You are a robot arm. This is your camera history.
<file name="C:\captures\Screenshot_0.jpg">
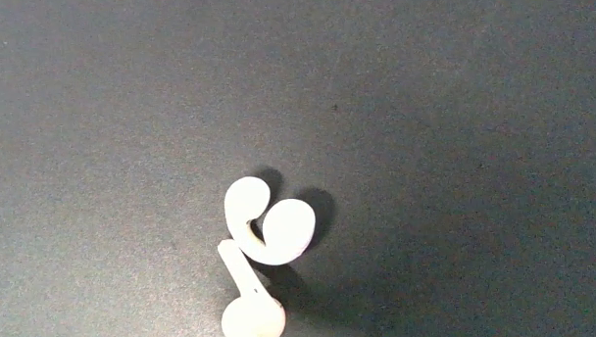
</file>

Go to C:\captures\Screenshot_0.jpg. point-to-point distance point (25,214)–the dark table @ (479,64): 16.2 centimeters
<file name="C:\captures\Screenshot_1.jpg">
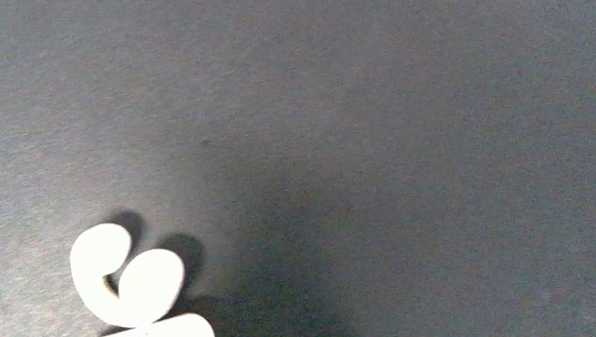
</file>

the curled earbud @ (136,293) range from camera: 10.0 centimeters
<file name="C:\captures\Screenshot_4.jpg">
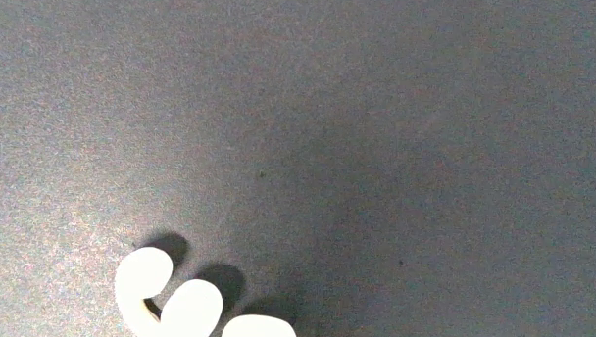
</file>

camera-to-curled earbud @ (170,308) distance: 10.1 centimeters
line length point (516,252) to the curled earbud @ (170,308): 8.8 centimeters
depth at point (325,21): 10.6 centimeters
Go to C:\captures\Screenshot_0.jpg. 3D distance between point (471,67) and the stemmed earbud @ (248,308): 9.2 centimeters
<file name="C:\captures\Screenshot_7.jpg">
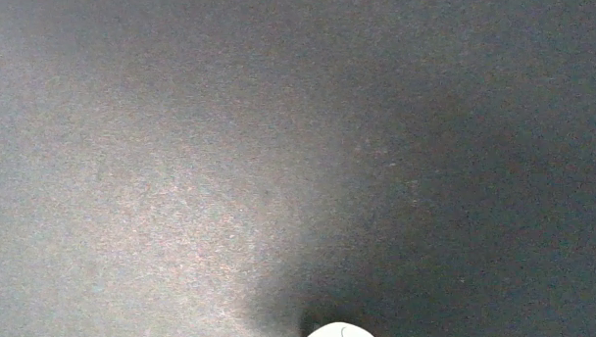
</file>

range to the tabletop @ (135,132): 13.6 centimeters
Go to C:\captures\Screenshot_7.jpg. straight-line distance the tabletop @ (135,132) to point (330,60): 6.7 centimeters
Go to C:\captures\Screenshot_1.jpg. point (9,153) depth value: 10.5 centimeters
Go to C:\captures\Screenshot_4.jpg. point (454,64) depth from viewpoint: 11.0 centimeters
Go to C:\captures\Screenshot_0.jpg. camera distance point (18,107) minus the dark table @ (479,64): 3.3 centimeters
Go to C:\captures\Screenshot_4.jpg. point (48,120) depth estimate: 10.3 centimeters
